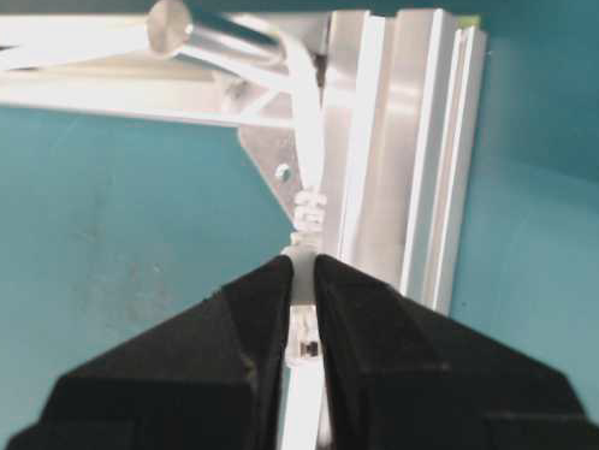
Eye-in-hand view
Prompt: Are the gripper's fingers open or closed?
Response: The fingers are closed together around a slim white piece.

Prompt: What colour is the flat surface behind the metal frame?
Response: Teal

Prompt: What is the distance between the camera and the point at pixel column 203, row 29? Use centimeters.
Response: 15.8 centimeters

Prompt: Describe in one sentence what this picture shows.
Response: A dark gripper is at a white cable with a ribbed end, next to a shiny metal frame on a flat surface.

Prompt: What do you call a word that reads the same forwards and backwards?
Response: A palindrome

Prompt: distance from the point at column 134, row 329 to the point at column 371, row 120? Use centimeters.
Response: 13.0 centimeters

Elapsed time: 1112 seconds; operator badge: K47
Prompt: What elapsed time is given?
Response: 1112 seconds

